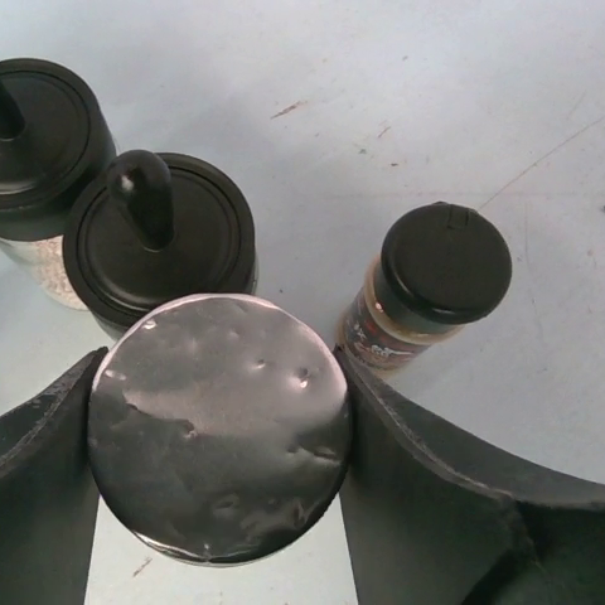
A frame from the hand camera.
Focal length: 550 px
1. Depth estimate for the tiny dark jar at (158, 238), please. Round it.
Seen from the camera, the tiny dark jar at (158, 238) lies at a depth of 16 centimetres.
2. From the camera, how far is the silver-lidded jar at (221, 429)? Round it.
From where the picture was taken, the silver-lidded jar at (221, 429) is about 11 centimetres away.
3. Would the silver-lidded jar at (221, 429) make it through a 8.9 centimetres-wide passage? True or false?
True.
